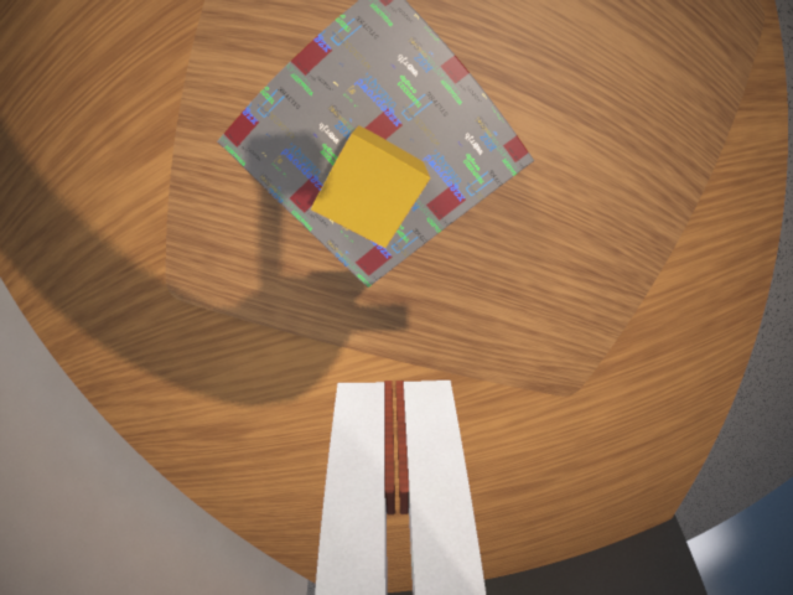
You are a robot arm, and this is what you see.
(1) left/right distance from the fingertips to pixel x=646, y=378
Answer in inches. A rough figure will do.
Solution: 10 inches to the right
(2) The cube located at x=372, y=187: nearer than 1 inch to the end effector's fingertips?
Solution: no
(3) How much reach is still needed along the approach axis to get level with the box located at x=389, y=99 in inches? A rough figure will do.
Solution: around 4 inches
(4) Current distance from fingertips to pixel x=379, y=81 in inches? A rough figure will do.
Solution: around 6 inches
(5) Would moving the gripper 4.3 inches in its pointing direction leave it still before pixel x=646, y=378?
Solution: yes
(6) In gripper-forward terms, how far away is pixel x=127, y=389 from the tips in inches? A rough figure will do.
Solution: around 6 inches
